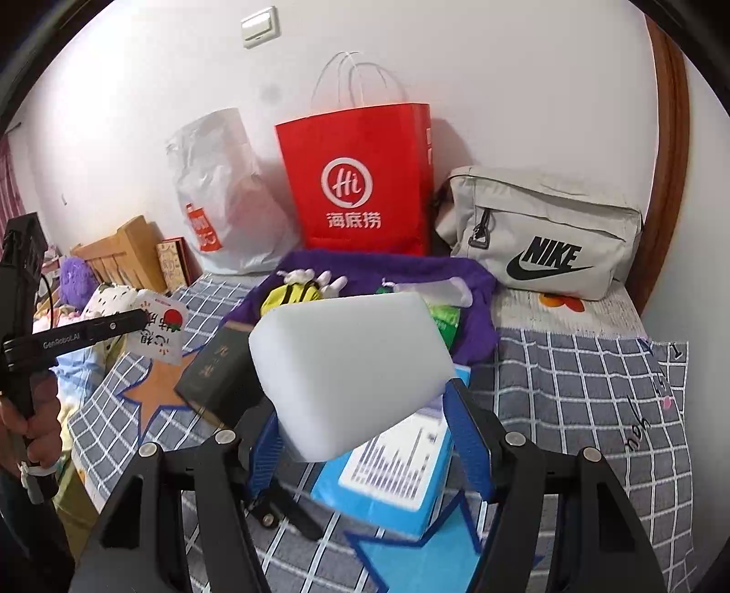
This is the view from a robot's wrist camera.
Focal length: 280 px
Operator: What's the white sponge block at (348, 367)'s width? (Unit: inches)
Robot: 2.2 in.
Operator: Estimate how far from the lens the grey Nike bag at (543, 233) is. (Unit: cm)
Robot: 34.0 cm.
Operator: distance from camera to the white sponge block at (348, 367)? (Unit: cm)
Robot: 10.0 cm.
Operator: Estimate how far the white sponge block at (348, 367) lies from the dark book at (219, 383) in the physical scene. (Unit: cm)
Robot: 22.6 cm.
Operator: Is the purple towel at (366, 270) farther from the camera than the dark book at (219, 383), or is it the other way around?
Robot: The purple towel.
